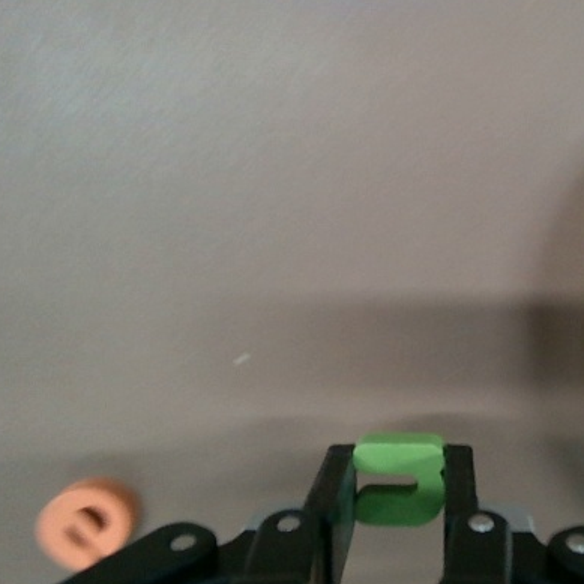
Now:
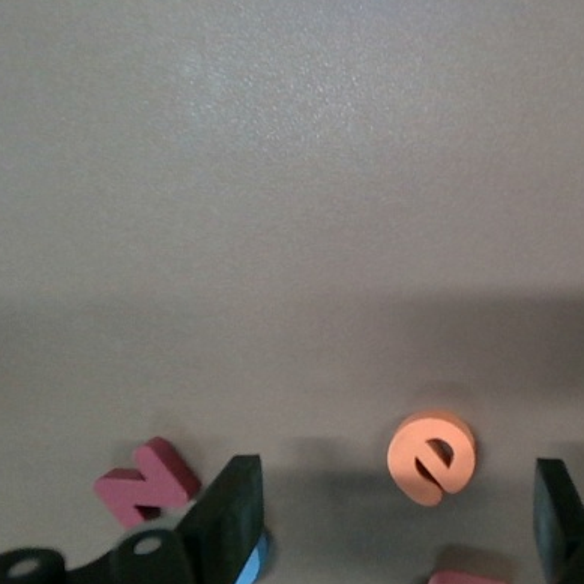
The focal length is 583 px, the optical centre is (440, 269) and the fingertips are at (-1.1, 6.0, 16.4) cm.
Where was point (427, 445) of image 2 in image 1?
[79, 514]
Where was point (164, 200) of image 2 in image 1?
out of view
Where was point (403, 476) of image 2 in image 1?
[50, 545]
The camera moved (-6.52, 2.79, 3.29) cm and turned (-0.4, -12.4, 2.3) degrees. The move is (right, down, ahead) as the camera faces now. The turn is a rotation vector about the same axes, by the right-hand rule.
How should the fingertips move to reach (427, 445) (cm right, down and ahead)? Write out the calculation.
In image 1: (79, 514)
Lens distortion: small
Without the rotation = (79, 514) rotated by (0.4, 12.4, -2.3) degrees = (244, 496)
Disparity in x = 244 - 427 = -183 px
Pixels from centre = 244 - 440 = -196 px
Depth = (focal length × move right - pixels from centre × move ahead) / disparity = (583 × (-6.52) - (-196) × 3.29) / (-183) = (-3801.16 - (-644.84)) / (-183) = -3156.32 / (-183) = 17.2 cm
Right of the camera = (x - centre x) × depth / focal length = (427 - 440) × 17.2 / 583 = -0.4 cm
Down from the camera = (y - centre y) × depth / focal length = (445 - 269) × 17.2 / 583 = 5.2 cm
From the fingertips = (right, down, depth) - fingertips = (-0.4, 5.2, 17.2) - (-1.1, 6.0, 16.4) = (0.7, -0.8, 0.8) cm
Between the fingers? maybe
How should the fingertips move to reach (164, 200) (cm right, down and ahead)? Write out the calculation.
In image 1: out of view, so can't triangulate
Depth ≈ 17.3 cm
Right of the camera = (x - centre x) × depth / focal length = (164 - 440) × 17.3 / 583 = -8.2 cm
Down from the camera = (y - centre y) × depth / focal length = (200 - 269) × 17.3 / 583 = -2.0 cm
From the fingertips = (right, down, depth) - fingertips = (-8.2, -2.0, 17.3) - (-1.1, 6.0, 16.4) = (-7.1, -8.0, 0.9) cm
Between the fingers? no
